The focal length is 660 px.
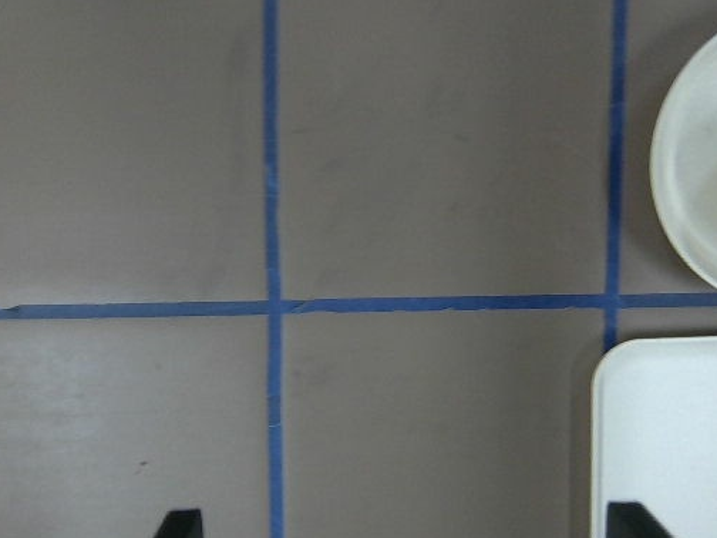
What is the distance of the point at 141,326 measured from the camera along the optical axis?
454 mm

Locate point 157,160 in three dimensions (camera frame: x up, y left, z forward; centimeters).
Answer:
(7.3, 13.6, 44.5)

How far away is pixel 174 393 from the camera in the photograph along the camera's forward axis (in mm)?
459

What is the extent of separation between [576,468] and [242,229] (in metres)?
0.29

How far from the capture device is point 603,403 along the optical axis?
1.533ft

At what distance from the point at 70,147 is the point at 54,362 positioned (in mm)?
148

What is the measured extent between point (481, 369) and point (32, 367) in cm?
31.3

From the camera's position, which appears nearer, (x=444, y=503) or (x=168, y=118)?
(x=168, y=118)

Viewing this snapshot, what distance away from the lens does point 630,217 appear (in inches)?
18.14

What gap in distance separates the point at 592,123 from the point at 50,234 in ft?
1.23

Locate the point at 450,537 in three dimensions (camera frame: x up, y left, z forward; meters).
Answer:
(-0.195, -0.067, 0.475)

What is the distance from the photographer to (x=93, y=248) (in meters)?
0.45

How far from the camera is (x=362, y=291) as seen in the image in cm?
45.8

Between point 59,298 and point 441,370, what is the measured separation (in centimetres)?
26.9

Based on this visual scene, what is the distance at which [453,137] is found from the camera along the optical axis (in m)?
0.45

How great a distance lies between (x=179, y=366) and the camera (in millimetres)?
458

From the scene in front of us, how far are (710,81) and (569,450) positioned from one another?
271 millimetres

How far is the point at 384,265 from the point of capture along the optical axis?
0.46 m

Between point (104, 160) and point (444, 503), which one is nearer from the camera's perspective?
point (104, 160)

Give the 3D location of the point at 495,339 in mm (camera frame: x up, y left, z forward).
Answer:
(-49, -96, 464)
